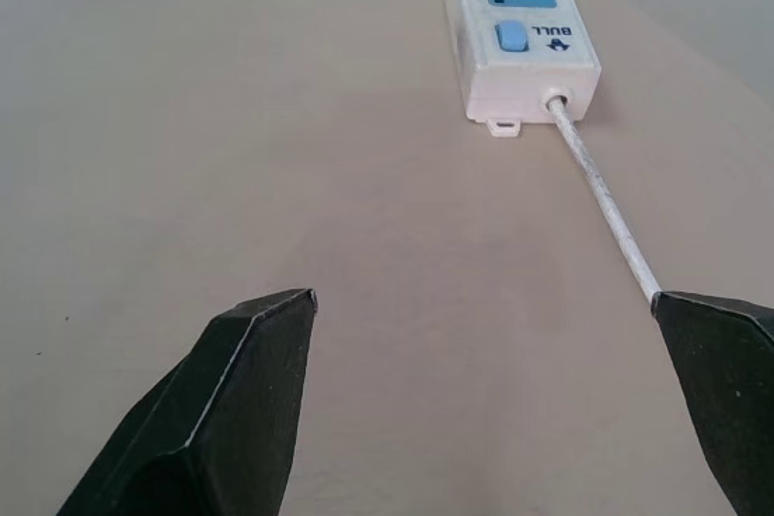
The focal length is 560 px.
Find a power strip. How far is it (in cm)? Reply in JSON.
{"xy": [525, 53], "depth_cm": 23.3}
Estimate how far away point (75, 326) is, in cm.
17.4
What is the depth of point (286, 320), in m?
0.086
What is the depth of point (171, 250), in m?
0.195
